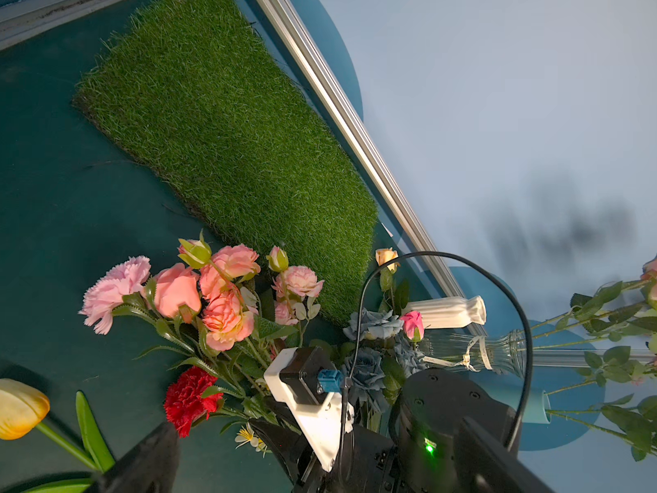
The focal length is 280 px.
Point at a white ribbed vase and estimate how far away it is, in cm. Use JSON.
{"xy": [453, 312], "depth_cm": 52.7}
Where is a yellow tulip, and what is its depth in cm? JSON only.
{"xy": [10, 406], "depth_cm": 20.7}
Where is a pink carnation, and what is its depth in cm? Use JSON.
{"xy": [125, 278], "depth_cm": 24.2}
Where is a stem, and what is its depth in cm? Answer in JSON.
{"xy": [43, 427], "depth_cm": 22.8}
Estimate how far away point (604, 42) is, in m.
0.337
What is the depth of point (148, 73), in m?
0.318
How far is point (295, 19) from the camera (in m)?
0.410
